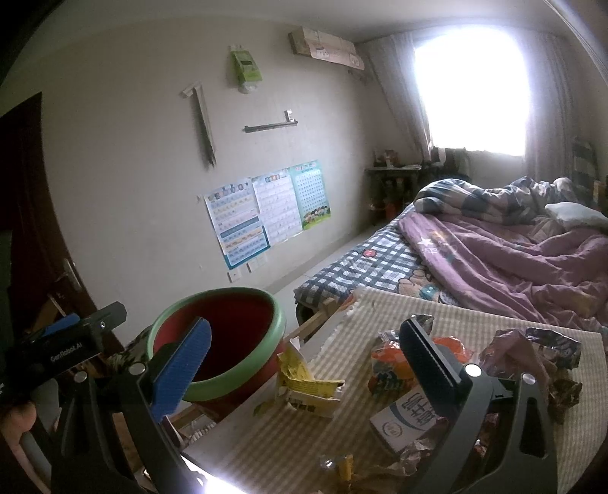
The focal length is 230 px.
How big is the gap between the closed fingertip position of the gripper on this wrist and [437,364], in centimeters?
7.7

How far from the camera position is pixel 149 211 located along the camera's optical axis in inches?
46.56

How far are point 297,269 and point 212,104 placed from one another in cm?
157.5

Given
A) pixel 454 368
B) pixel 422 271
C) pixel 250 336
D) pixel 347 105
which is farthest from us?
pixel 347 105

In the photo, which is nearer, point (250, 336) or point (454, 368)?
point (454, 368)

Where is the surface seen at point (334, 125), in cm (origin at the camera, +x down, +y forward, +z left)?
(-138.2, 217.1, -31.6)

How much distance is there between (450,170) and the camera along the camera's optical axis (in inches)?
84.80

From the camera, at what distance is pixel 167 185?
1.24 m

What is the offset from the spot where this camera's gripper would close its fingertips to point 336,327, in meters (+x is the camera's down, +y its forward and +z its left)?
(0.081, 0.244, -0.051)

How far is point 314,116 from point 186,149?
4.180 feet

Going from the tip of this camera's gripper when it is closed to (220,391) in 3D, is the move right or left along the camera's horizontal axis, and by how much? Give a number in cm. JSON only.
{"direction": "left", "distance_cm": 10.6}

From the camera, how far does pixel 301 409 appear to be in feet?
0.80

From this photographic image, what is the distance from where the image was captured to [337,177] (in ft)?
7.64

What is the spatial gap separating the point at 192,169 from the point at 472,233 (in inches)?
69.46

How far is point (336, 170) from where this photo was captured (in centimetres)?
230.8

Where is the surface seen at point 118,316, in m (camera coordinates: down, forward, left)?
(0.050, 0.147, 0.157)

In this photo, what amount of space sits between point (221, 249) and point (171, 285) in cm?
44.5

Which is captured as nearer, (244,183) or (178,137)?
(178,137)

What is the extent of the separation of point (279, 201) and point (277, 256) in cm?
46.1

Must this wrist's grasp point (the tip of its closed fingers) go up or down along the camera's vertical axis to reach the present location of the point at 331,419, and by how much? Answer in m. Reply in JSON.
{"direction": "down", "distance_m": 0.156}

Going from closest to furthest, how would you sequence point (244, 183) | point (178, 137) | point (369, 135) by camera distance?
point (178, 137)
point (244, 183)
point (369, 135)

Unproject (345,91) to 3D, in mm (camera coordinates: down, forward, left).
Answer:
(-1914, 2188, -471)

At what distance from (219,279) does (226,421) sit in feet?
4.83

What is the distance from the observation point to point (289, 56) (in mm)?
1604

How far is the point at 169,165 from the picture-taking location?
121.3 cm

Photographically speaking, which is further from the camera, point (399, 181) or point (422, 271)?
point (399, 181)

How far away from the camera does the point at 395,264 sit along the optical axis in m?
1.12
